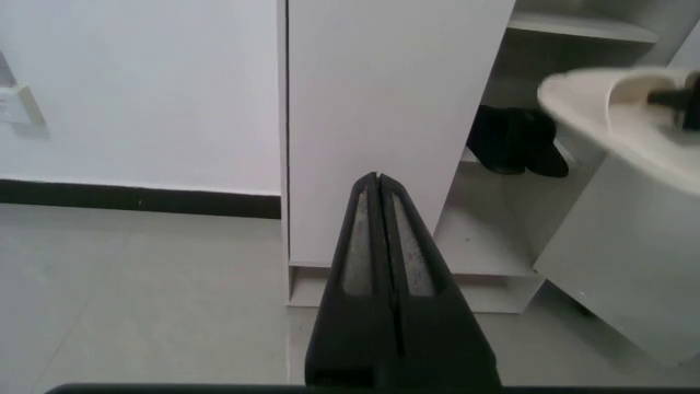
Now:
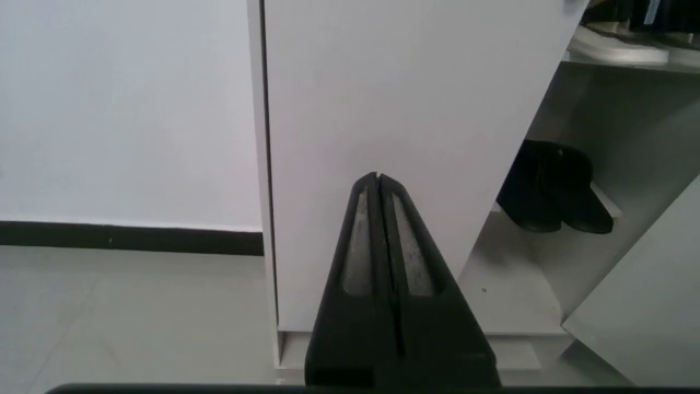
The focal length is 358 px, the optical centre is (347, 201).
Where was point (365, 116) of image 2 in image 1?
[365, 67]
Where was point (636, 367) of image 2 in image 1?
[590, 293]
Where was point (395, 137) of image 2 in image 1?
[388, 84]
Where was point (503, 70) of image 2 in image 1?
[466, 32]
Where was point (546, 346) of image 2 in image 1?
[520, 288]
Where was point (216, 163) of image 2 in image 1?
[237, 131]
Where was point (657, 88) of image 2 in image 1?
[603, 59]
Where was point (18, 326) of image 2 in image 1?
[67, 270]
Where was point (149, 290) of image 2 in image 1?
[176, 244]
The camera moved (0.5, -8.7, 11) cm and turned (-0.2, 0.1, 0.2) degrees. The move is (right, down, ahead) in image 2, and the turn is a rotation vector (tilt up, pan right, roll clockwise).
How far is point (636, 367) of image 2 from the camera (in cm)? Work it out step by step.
In image 1: (590, 293)
Lens distortion: small
Corrected for the turn = (590, 293) rotated by (0.2, -0.1, -0.2) degrees = (589, 291)
Disparity in y = 291 − 367 = -76 px
Pixels from centre = 291 − 201 = 90 px
Depth = (focal length × move down − pixels from centre × move ahead) ÷ disparity = (358 × (-8.7) − 90 × 11) ÷ (-76) = (-3114.6 − 990) ÷ (-76) = -4104.6 ÷ (-76) = 54.0 cm
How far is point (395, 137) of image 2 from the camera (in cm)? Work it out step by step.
In image 1: (388, 84)
Lens distortion: small
Corrected for the turn = (388, 84) rotated by (0.2, -0.1, -0.2) degrees = (387, 82)
Disparity in y = 82 − 137 = -55 px
Pixels from centre = 82 − 201 = -119 px
Depth = (focal length × move down − pixels from centre × move ahead) ÷ disparity = (358 × (-8.7) − (-119) × 11) ÷ (-55) = (-3114.6 − (-1309)) ÷ (-55) = -1805.6 ÷ (-55) = 32.8 cm
